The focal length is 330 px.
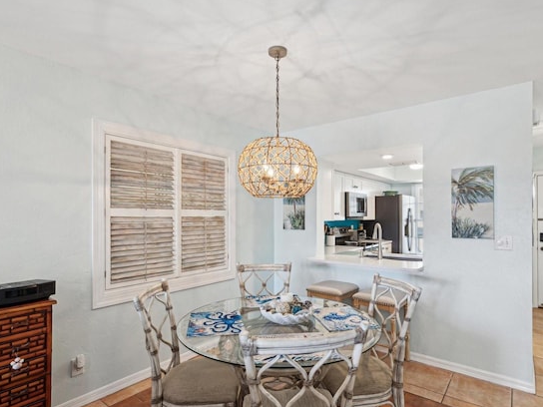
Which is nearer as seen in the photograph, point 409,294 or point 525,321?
point 409,294

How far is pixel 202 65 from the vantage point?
7.61 ft

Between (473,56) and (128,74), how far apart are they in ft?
8.05

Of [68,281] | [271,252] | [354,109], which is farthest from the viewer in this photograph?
[271,252]

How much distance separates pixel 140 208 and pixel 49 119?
90 centimetres

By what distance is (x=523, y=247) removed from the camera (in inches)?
99.2

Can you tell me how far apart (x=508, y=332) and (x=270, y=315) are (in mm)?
2073

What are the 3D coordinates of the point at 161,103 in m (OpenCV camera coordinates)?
(-0.99, -0.90, 2.98)

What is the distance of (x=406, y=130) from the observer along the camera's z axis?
10.4 feet

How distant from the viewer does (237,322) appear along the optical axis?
6.73 feet

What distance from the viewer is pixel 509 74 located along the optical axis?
238 centimetres

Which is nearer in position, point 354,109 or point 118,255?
point 118,255

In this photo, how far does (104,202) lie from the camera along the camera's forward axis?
2558 mm

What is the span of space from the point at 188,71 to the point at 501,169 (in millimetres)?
2597

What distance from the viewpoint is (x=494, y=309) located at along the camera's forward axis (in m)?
2.65

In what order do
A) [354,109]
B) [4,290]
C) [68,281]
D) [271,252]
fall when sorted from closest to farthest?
[4,290], [68,281], [354,109], [271,252]

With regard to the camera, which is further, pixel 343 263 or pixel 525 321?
pixel 343 263

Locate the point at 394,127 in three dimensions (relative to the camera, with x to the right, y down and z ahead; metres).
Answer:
(1.24, -0.77, 3.24)

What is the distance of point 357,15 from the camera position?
170 cm

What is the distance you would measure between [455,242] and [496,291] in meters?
0.49

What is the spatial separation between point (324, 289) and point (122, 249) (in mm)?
1917

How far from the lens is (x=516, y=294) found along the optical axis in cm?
255

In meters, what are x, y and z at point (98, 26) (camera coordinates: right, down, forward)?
(-0.96, -0.99, 1.86)
